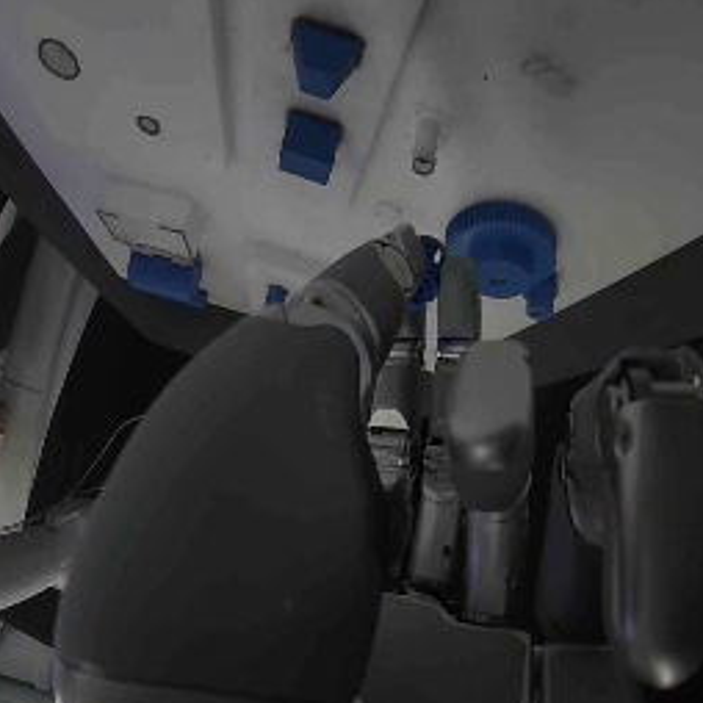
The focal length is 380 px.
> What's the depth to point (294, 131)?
5.5 inches
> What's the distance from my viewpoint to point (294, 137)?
5.5 inches
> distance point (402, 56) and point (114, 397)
62.7 inches
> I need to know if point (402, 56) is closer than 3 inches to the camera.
Nope
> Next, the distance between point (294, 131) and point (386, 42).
1.9 inches
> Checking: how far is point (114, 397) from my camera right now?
53.2 inches
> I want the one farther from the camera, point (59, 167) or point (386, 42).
Point (59, 167)
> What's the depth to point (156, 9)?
4.1 inches
